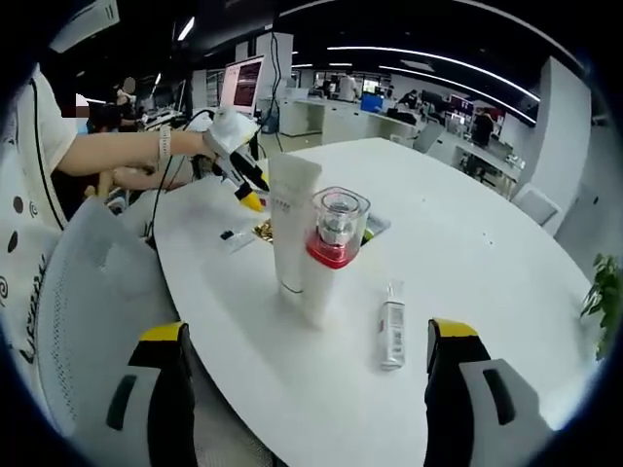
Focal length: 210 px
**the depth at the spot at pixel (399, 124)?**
233.8 cm

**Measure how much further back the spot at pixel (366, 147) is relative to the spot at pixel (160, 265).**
56.4 cm

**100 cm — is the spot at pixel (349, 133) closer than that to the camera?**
no

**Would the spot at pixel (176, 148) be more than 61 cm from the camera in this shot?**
no

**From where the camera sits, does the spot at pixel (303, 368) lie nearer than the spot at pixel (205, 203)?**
yes

